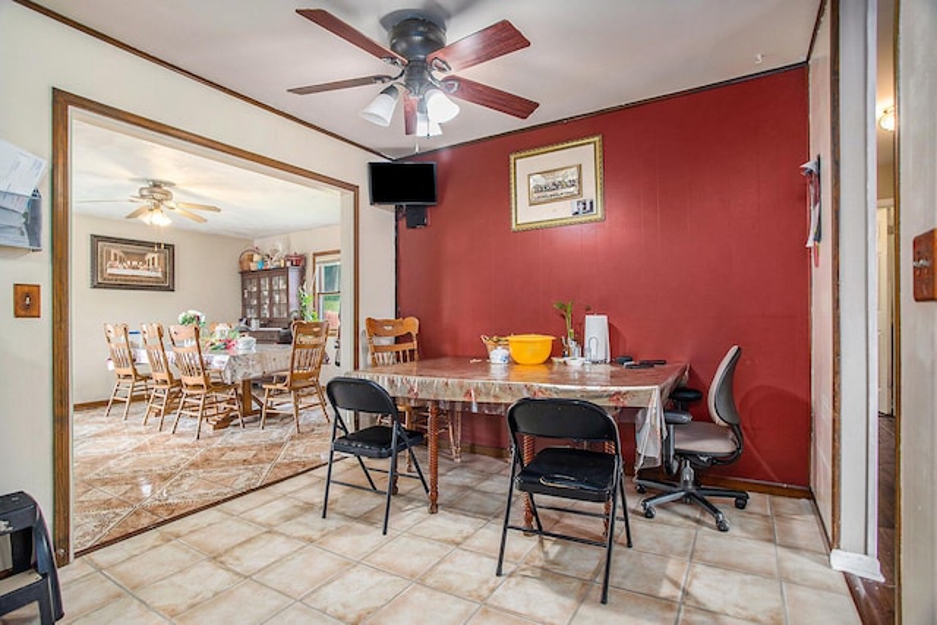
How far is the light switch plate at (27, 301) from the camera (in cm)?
213.9
